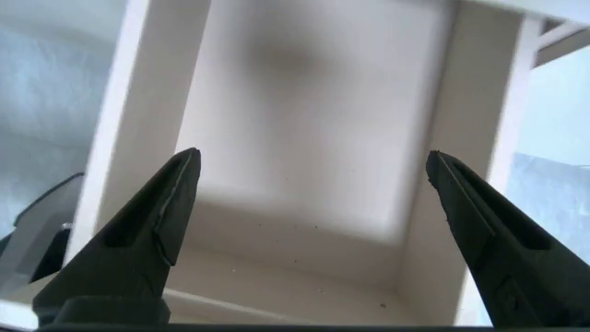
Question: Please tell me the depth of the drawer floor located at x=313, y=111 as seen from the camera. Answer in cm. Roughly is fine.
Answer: 40 centimetres.

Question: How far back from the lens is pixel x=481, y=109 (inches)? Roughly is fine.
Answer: 12 inches.

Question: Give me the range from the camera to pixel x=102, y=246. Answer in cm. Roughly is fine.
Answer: About 8 centimetres.

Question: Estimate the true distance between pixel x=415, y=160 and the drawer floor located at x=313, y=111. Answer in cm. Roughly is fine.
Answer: approx 15 centimetres

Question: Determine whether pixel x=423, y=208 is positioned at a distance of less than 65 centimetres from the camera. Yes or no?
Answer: Yes.

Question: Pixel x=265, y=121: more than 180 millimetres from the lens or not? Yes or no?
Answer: Yes.

